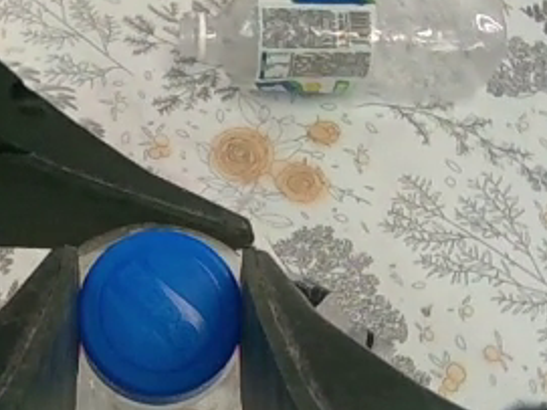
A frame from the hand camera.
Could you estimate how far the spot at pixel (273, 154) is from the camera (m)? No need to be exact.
Around 0.51 m

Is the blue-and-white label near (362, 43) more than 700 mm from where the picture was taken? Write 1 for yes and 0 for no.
0

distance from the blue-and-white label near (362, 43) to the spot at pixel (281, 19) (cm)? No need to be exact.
Around 5 cm

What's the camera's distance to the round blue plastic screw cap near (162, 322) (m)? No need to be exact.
Around 0.14 m

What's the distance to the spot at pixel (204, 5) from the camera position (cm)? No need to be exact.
Around 55 cm

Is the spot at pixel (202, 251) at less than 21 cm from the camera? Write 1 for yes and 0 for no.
1

